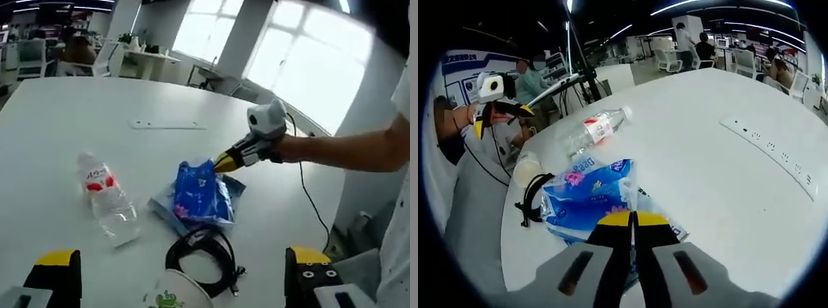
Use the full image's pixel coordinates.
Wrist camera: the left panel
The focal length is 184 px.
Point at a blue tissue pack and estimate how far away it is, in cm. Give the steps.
Position in the image: (201, 192)
Edges: (173, 192), (228, 192)
Apparent span = 228 − 173 = 55 px
Physical span ≈ 10.6 cm
Depth = focal length × physical span / apparent span = 184 × 10.6 / 55 = 35.5 cm
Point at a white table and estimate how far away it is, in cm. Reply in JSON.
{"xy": [38, 129], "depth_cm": 36.2}
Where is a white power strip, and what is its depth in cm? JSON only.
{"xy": [167, 124], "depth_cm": 59.8}
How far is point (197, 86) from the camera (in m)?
3.102
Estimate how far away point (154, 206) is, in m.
0.302
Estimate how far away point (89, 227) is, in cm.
24.2
